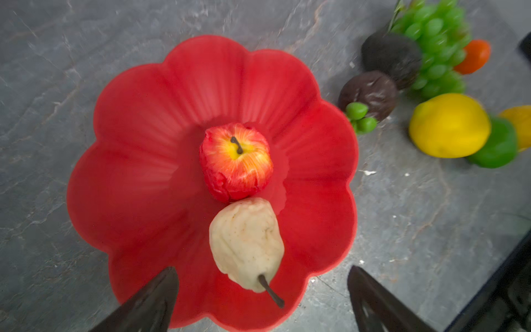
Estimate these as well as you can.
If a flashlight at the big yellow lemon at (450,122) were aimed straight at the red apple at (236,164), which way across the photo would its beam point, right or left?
Left
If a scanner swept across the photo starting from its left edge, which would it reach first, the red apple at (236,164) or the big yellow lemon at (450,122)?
The red apple
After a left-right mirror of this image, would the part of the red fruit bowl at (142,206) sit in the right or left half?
Right
